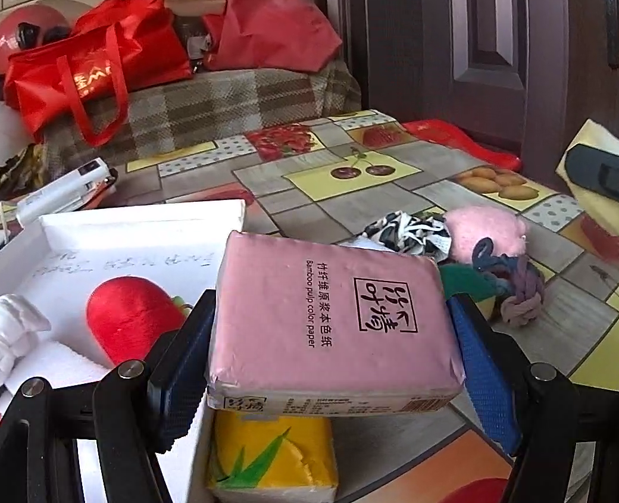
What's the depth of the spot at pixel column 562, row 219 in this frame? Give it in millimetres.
311 mm, roughly.
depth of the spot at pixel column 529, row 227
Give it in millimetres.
Its depth is about 312 mm.
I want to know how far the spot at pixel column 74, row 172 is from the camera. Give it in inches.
The spot at pixel column 74, row 172 sits about 16.8 in away.
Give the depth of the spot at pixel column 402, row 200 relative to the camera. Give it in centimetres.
The depth is 39.0 cm.
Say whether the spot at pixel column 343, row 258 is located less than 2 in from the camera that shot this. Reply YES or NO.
NO.
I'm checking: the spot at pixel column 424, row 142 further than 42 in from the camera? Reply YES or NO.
NO.
